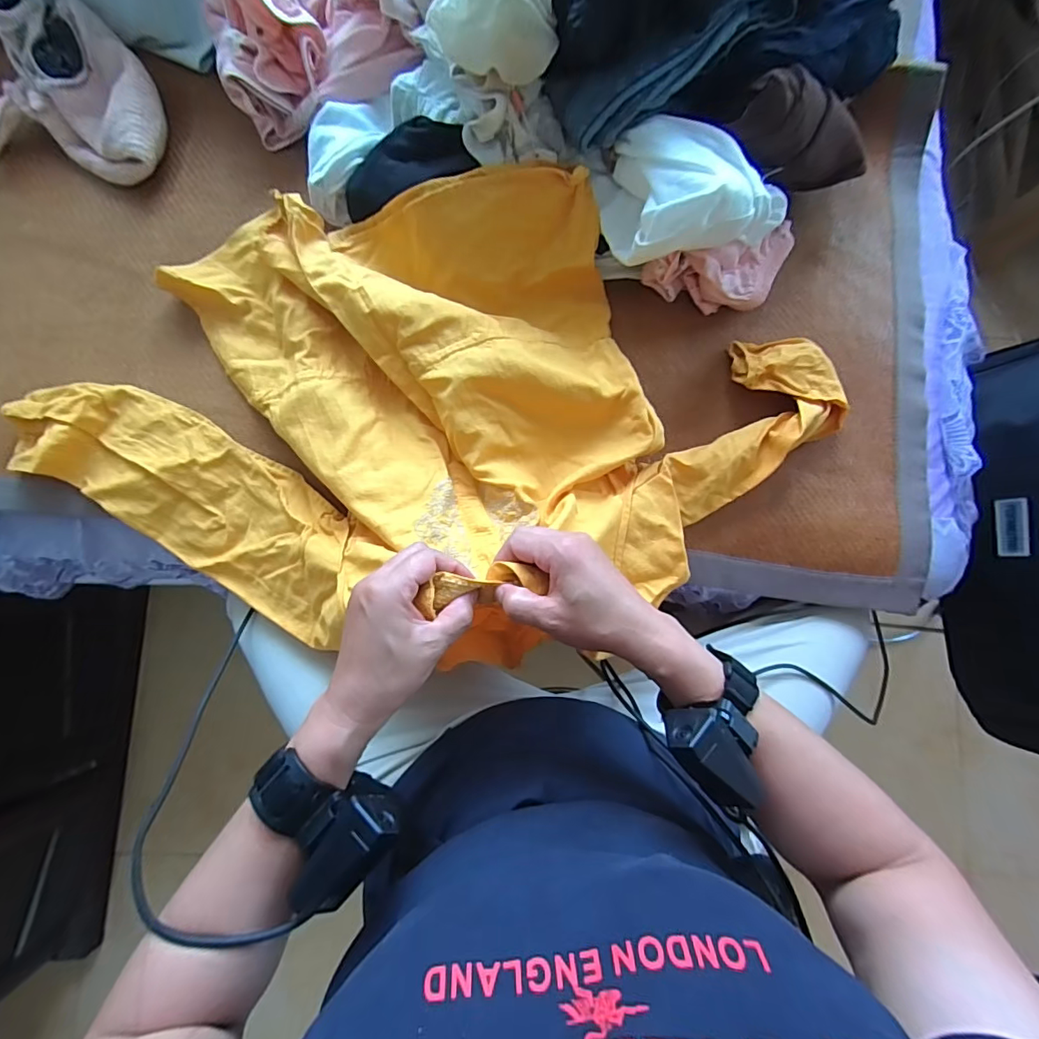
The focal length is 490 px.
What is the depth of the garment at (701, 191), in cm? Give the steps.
Endpoints: (594, 195), (787, 196)
True size: about 18.9 cm
Apparent size = sqrt((787 - 594)^2 + (196 - 195)^2) = 193 px
Distance from the camera = focal length * true size / apparent size = 490 * 18.9 / 193 = 48.0 cm
